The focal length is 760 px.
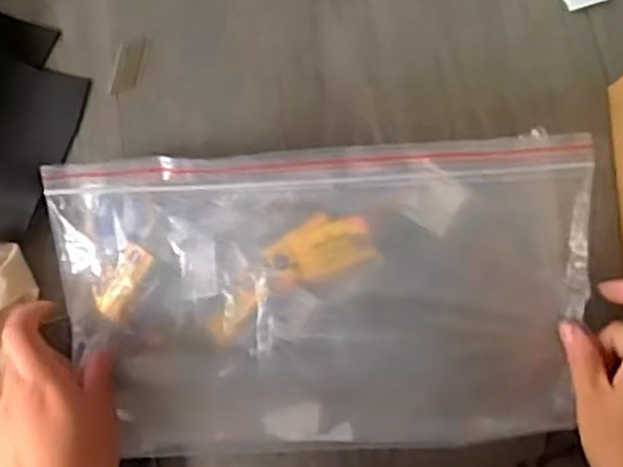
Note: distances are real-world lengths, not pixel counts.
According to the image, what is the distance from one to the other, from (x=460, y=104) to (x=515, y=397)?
20.7 cm

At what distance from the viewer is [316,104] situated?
0.56 m

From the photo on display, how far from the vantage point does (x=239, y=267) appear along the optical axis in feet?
1.69

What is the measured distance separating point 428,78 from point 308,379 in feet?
0.78

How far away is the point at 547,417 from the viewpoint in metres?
0.50

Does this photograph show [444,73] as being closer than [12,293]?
No

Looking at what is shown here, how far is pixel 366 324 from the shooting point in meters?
0.50

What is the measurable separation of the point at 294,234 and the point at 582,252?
0.612 feet

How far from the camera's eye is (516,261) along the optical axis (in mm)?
521

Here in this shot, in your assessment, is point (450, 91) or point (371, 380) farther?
point (450, 91)

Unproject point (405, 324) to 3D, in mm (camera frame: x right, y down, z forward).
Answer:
(61, 58, 510)

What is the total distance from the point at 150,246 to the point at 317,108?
0.523 feet

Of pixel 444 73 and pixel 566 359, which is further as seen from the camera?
pixel 444 73

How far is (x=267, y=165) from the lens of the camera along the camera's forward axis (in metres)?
0.47

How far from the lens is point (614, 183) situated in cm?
55.5

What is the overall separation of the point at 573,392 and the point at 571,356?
0.85 inches

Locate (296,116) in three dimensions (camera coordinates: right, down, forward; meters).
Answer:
(-0.011, -0.088, 0.558)

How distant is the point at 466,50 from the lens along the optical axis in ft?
1.86

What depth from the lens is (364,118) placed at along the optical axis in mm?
555

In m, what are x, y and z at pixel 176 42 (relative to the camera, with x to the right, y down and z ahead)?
(-0.104, -0.147, 0.566)

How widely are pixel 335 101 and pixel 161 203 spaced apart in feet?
0.49
